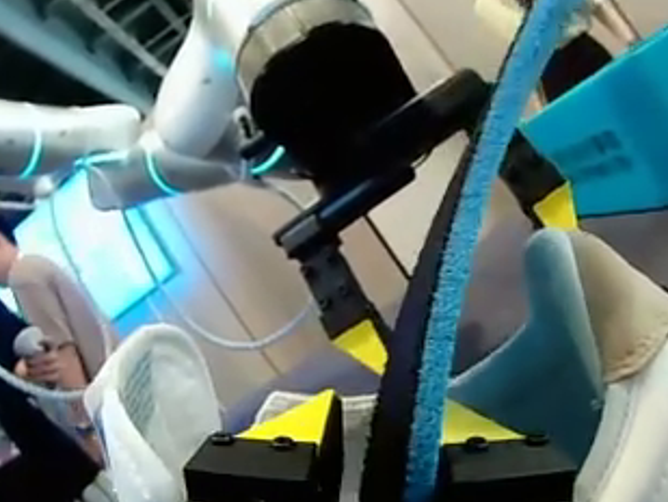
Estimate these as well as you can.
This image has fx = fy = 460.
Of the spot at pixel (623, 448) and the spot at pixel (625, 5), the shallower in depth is the spot at pixel (623, 448).
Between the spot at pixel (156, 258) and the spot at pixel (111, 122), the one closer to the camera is the spot at pixel (111, 122).
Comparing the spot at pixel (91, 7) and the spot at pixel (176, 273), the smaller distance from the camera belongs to the spot at pixel (176, 273).
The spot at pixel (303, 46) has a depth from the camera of 17 cm.
